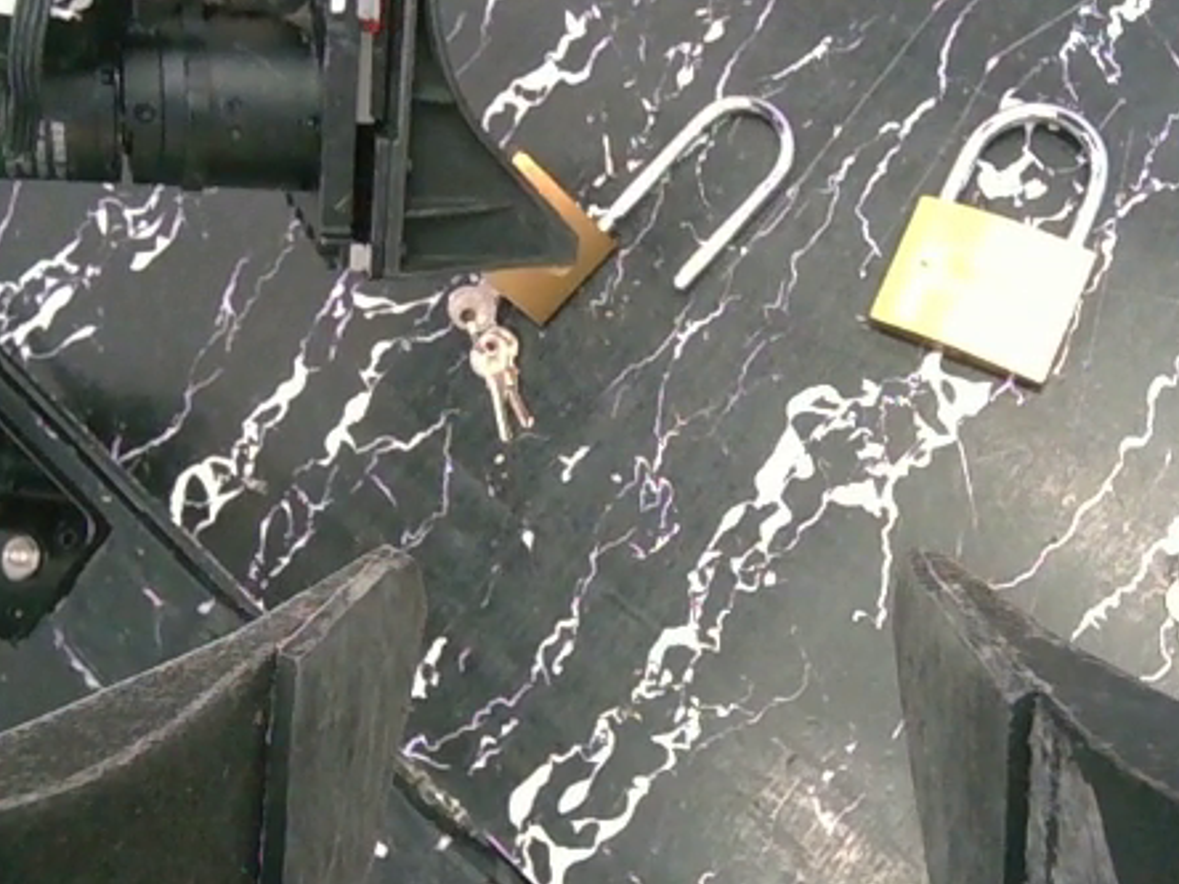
Q: Which horizontal direction in the image must a gripper holding the brass padlock at pixel (986, 282) go to deliver it to the small silver key at pixel (495, 359), right or left?
A: left
Q: Which direction word would guide someone correctly about where the small silver key at pixel (495, 359) is relative to the brass padlock at pixel (986, 282), left or right?
A: left
